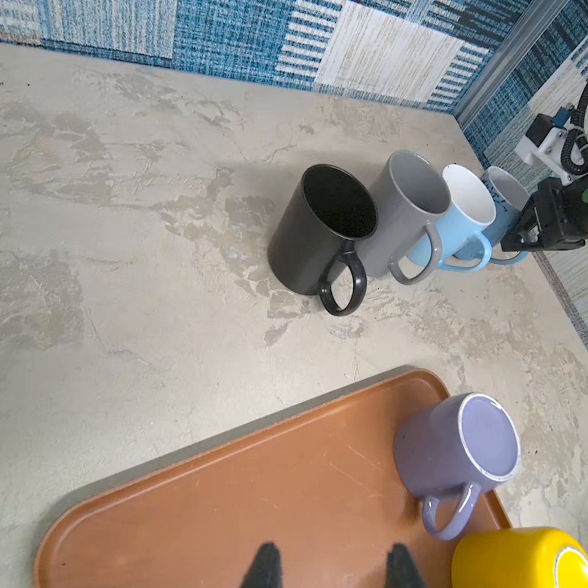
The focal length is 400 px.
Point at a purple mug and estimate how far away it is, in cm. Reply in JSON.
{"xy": [458, 442], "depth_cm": 33.0}
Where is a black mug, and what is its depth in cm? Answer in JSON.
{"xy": [308, 266], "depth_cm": 38.5}
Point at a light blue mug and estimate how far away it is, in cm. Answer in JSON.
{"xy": [469, 216], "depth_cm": 47.9}
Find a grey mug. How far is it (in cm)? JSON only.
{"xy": [414, 216], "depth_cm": 39.6}
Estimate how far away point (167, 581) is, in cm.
27.0
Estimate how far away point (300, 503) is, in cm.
33.2
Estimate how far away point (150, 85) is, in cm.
44.2
